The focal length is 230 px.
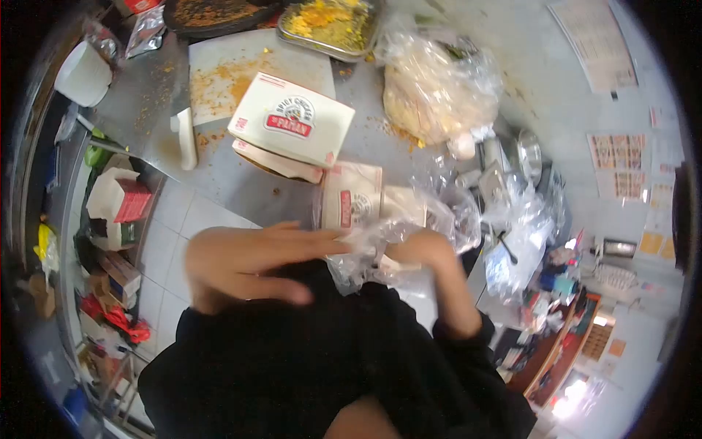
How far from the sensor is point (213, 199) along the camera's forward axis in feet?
1.274

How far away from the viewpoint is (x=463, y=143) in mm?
506

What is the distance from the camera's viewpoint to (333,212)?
400mm

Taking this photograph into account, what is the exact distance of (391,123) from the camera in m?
0.491

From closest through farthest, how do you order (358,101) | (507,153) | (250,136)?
(250,136) → (358,101) → (507,153)

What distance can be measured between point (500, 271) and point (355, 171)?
632 mm

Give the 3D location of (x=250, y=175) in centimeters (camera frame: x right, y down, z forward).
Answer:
(-19.7, -8.6, 41.3)

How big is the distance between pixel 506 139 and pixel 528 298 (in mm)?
762

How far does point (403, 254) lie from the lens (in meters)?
0.281

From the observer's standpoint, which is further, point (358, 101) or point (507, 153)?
point (507, 153)

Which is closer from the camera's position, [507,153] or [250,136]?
[250,136]

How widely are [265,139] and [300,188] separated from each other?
0.162 meters

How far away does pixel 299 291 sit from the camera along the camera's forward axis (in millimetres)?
171

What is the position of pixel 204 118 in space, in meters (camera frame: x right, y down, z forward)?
(-0.294, -0.205, 0.354)

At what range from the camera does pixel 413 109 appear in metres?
0.419

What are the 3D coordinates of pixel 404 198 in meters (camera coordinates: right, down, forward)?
(0.113, -0.041, 0.443)

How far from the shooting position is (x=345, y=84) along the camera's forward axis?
446 mm

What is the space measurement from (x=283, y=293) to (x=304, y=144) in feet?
0.729

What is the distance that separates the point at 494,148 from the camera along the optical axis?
548 mm

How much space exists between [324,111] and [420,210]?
26.8 cm

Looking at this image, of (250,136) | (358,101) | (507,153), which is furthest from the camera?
(507,153)

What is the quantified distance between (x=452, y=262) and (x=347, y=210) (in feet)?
0.696
